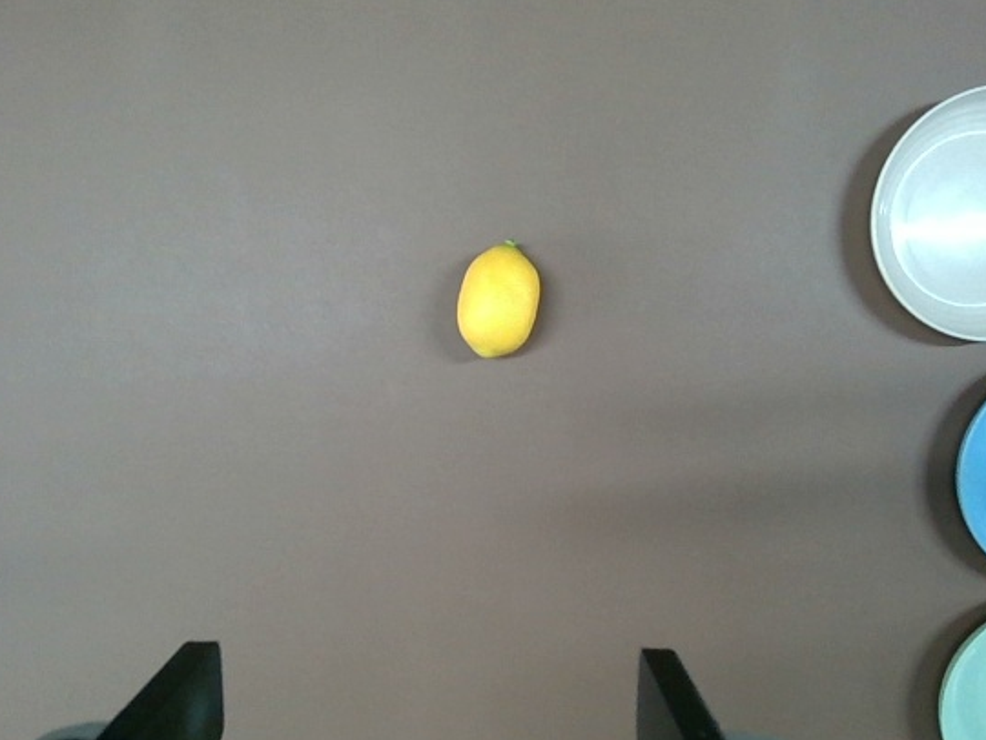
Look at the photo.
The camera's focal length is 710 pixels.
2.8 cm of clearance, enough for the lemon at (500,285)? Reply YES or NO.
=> NO.
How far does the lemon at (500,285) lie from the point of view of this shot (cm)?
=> Approx. 52.2 cm.
